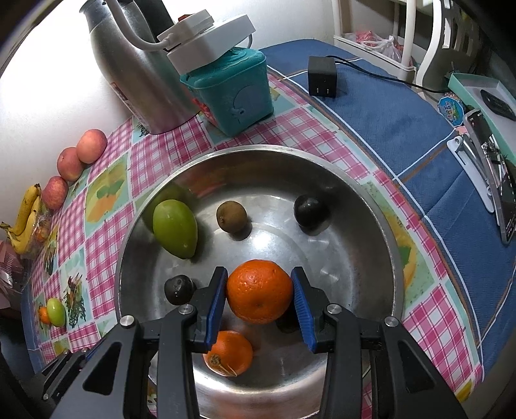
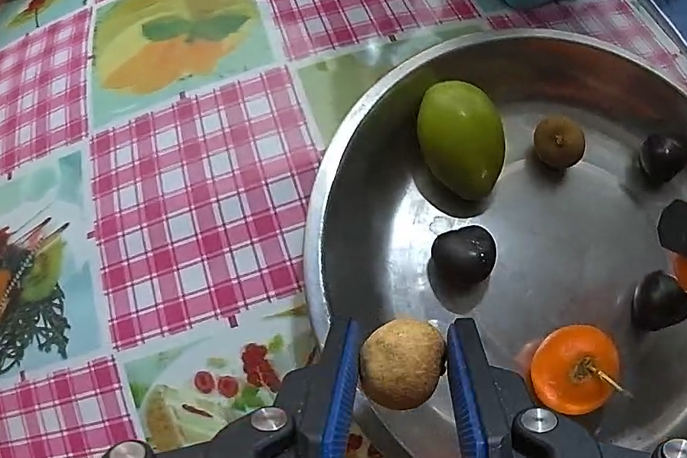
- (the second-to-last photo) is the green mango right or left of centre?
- left
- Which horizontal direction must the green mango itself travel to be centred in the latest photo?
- left
